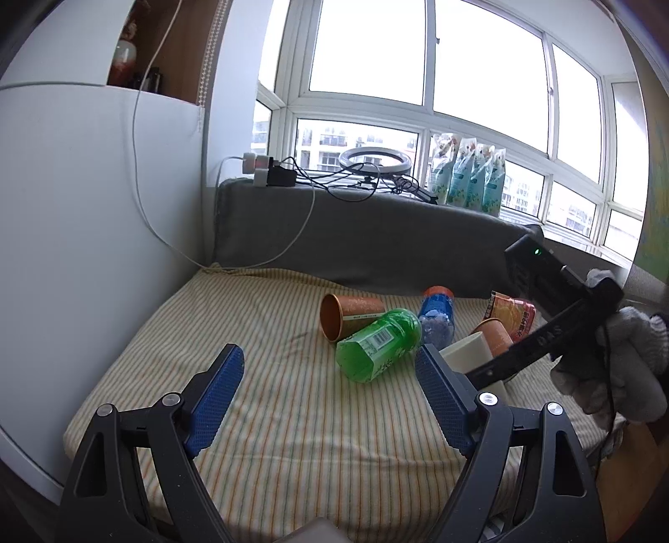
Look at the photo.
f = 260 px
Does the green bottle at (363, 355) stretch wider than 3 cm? Yep
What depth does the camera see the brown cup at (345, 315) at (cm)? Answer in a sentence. From the lens, the brown cup at (345, 315) is about 34.8 cm away.
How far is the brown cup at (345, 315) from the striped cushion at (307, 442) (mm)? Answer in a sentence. The segment joining the brown cup at (345, 315) and the striped cushion at (307, 442) has a length of 177 mm.
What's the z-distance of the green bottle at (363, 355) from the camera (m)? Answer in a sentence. Along the camera's viewing axis, the green bottle at (363, 355) is 0.283 m out.
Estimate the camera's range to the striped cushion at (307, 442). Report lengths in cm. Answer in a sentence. The z-distance from the camera to the striped cushion at (307, 442) is 21.8 cm.
